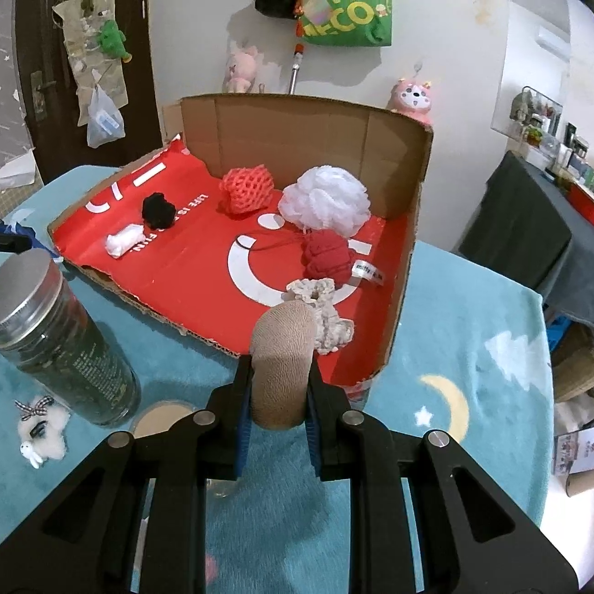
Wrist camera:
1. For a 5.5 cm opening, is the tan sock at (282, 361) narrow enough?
yes
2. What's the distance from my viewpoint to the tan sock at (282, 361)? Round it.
around 10 cm
